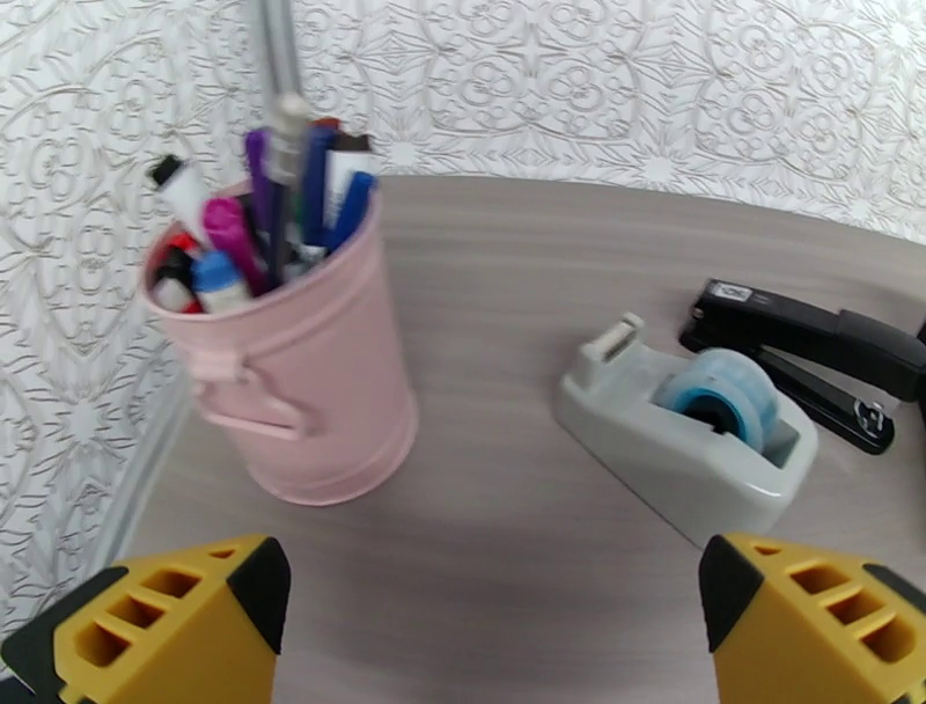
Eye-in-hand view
Query: To get the stapler at (x=810, y=352) sliding away from the pink pen cup at (x=307, y=382), which side of it do I hit, right or left, camera view?
Result: left
Query: If my eyes are on the tape dispenser at (x=683, y=435) and I'm where the camera is, should I glance right or left to spot the pink pen cup at (x=307, y=382)?
Result: left
